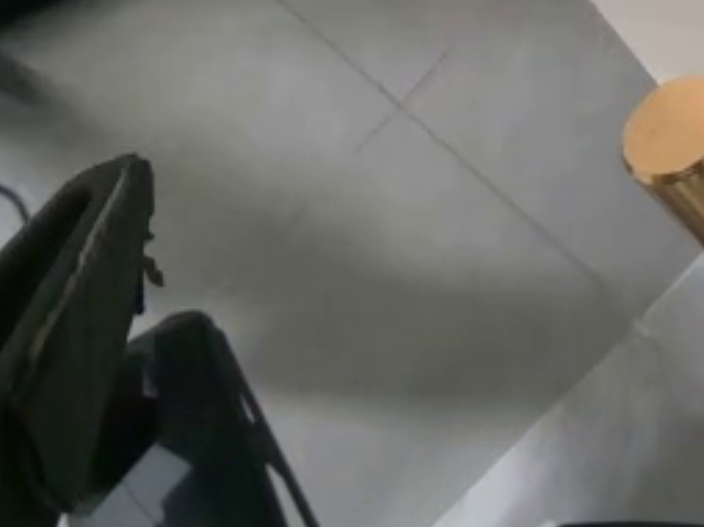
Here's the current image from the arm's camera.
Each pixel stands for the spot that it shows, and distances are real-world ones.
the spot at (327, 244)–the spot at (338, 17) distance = 18.8 cm
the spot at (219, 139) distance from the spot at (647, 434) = 50.7 cm
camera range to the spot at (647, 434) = 86.0 cm
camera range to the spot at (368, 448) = 86.7 cm
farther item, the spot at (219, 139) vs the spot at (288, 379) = the spot at (288, 379)
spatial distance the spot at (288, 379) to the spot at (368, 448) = 12.5 cm
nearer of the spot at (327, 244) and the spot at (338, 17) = the spot at (338, 17)
